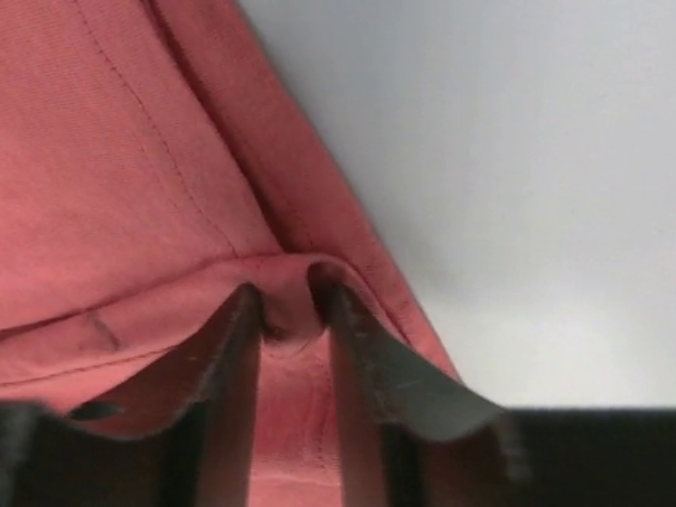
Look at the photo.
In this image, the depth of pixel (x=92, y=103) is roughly 12.7 centimeters.
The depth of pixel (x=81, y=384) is 19.1 centimeters.
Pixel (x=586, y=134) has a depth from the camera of 12.5 centimeters.
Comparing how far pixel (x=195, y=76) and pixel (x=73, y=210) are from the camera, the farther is pixel (x=73, y=210).
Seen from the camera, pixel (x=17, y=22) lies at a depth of 11.6 centimeters.
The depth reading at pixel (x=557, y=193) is 13.4 centimeters.
